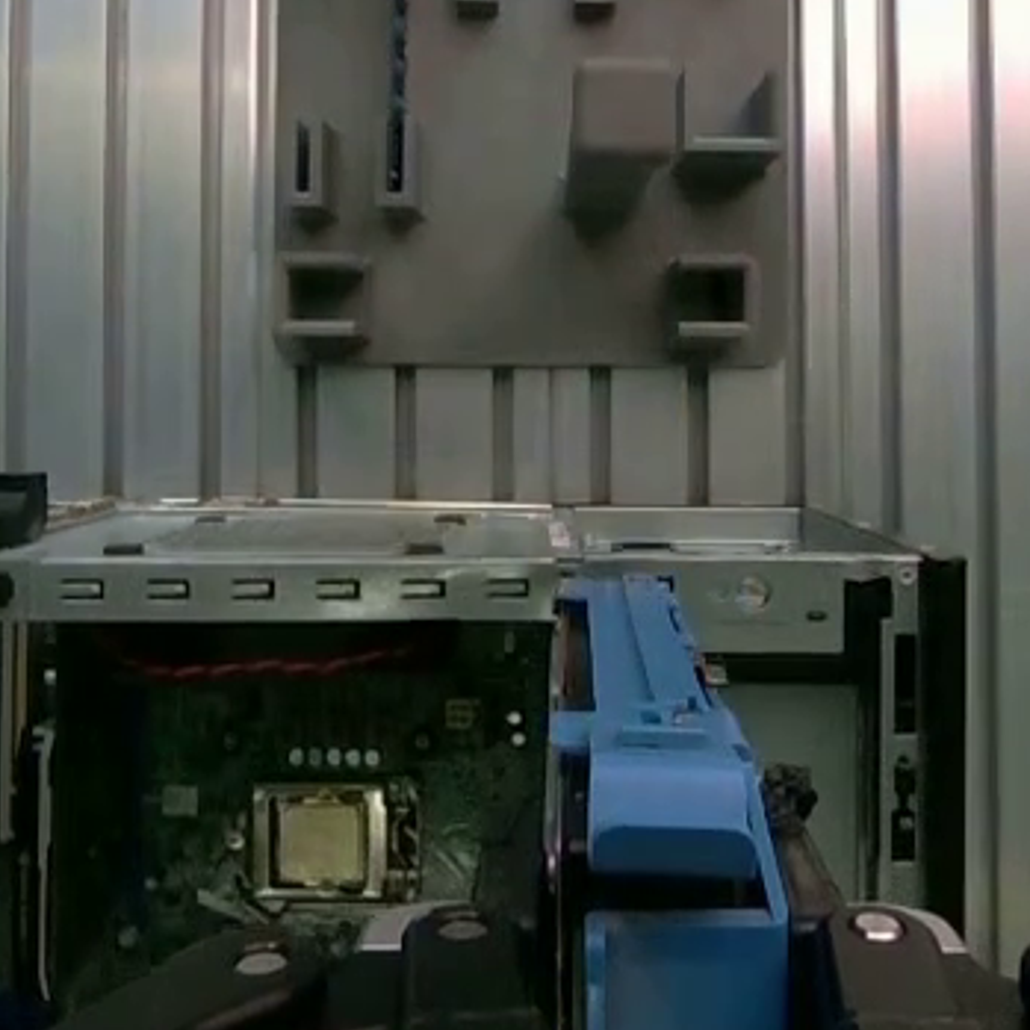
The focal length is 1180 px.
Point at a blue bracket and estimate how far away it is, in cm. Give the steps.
Position in the image: (683, 975)
Edges: (586, 834), (762, 816)
Apparent span = √((762 − 586)² + (834 − 816)²) = 177 px
Actual span ≈ 2.0 cm
Distance = focal length × actual span ÷ apparent span = 1180 × 2.0 ÷ 177 = 13.3 cm
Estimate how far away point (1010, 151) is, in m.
0.483
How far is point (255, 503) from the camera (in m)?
0.446
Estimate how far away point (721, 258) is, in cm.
43.4
